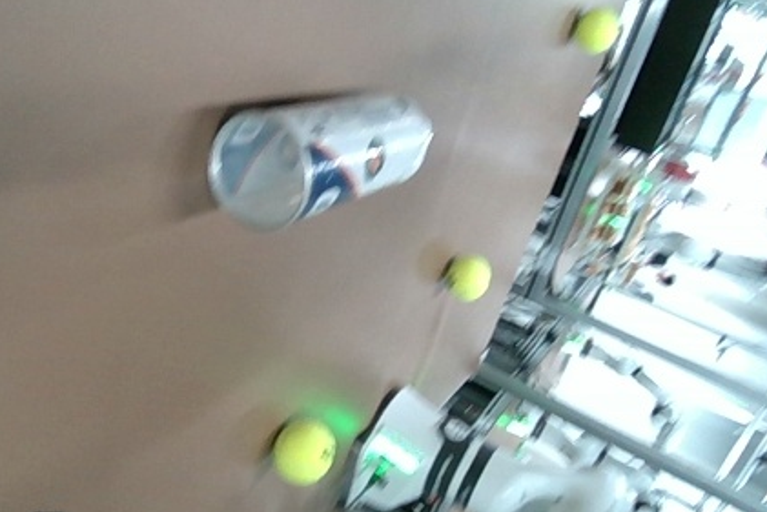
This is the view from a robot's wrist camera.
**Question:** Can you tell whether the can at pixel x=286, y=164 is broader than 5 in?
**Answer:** No.

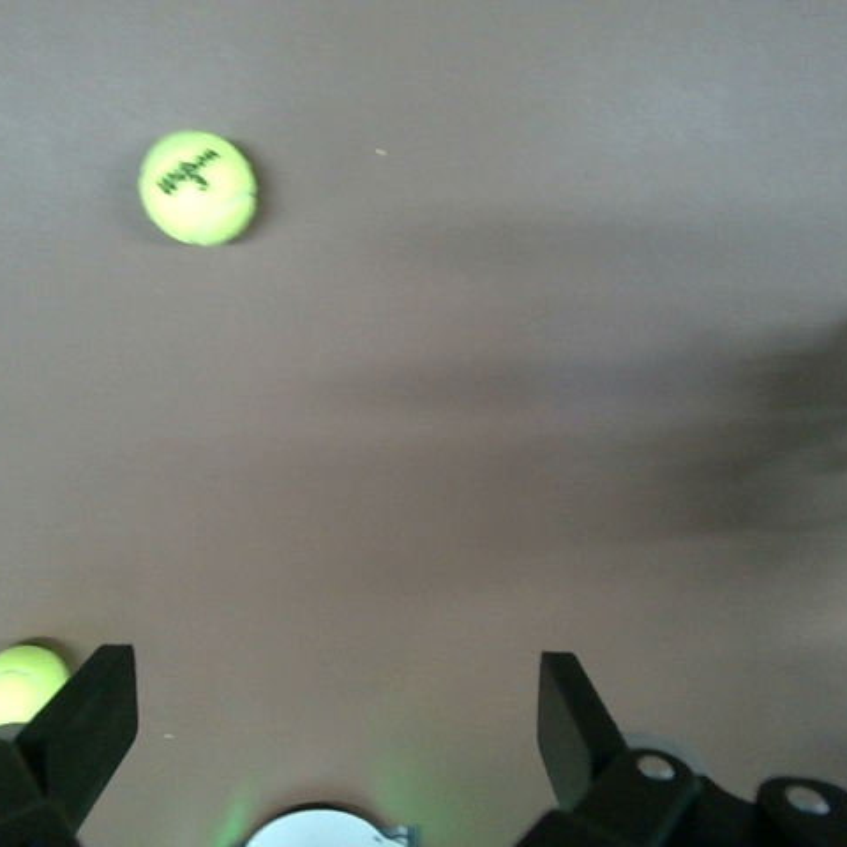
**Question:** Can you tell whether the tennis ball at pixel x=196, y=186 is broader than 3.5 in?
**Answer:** No.

